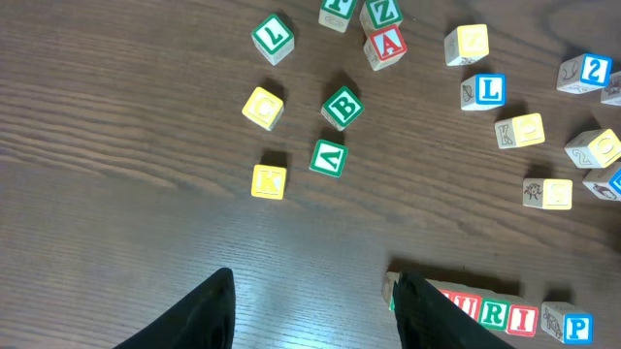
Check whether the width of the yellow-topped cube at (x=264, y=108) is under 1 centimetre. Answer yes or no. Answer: No.
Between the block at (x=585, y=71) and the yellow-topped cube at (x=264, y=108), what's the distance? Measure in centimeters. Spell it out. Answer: Thirty-two centimetres.
